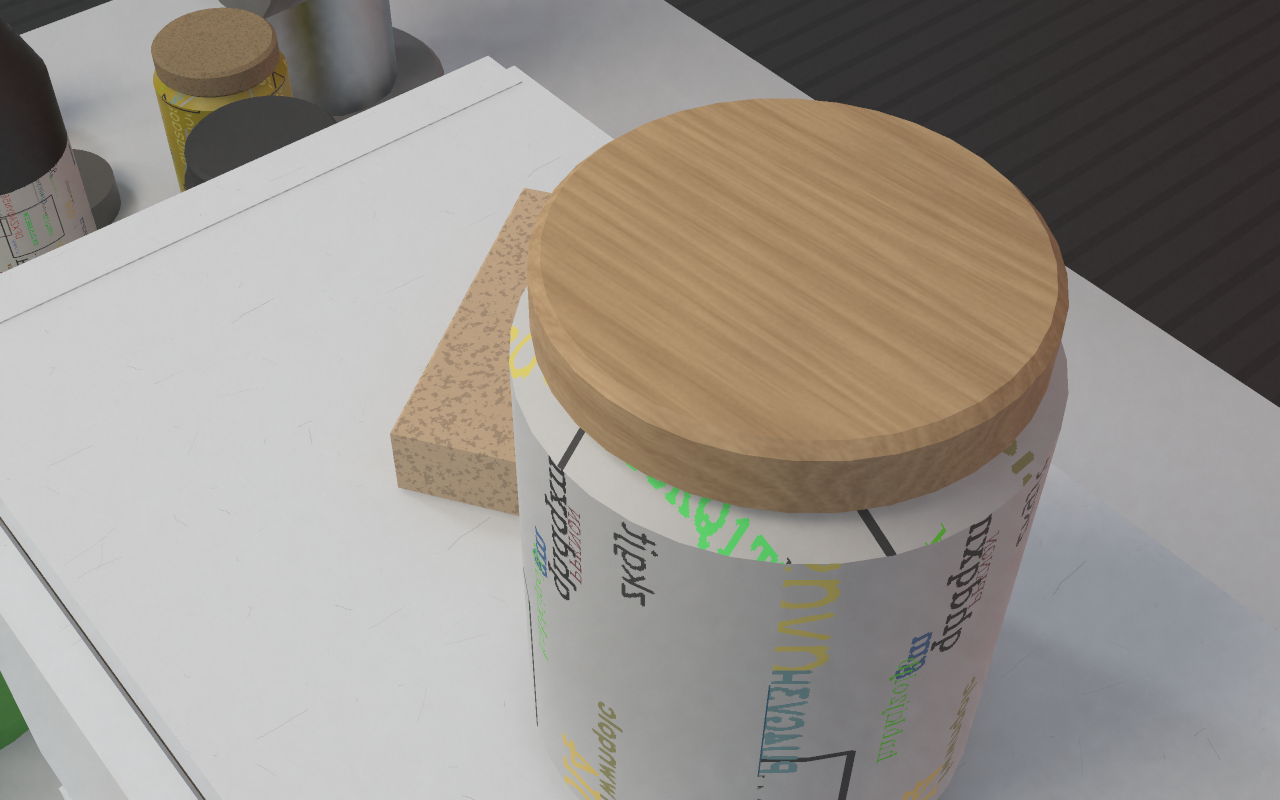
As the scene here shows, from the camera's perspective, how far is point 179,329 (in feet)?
1.31

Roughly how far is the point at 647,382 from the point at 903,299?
0.04m

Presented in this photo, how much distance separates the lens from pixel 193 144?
77.6cm

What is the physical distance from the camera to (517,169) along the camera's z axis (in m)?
0.45

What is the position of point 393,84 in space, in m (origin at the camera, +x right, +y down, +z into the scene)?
(-0.153, -0.196, 0.979)

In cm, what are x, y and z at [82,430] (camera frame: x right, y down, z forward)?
(-13.3, 0.7, 37.6)

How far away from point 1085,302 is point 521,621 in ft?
2.09

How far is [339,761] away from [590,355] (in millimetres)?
131

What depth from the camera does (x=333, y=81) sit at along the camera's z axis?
940 mm

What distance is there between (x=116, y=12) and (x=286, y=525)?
845mm

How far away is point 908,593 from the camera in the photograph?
0.23 m

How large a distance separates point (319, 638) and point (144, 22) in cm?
85.8

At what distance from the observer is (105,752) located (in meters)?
0.34

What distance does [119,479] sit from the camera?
366 mm

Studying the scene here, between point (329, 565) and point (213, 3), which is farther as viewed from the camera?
point (213, 3)

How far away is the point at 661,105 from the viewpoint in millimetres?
1028

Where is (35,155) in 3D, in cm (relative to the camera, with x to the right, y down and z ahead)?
(-27.7, -11.2, 72.2)

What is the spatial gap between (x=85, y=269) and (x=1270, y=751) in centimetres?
30.8

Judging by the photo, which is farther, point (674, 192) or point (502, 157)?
point (502, 157)

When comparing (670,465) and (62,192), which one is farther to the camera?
(62,192)

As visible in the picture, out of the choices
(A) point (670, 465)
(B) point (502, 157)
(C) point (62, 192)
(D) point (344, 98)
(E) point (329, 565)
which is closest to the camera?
(A) point (670, 465)

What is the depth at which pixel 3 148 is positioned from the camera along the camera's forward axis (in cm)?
70.7

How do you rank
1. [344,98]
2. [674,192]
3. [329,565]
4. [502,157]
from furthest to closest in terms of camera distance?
[344,98] > [502,157] > [329,565] > [674,192]
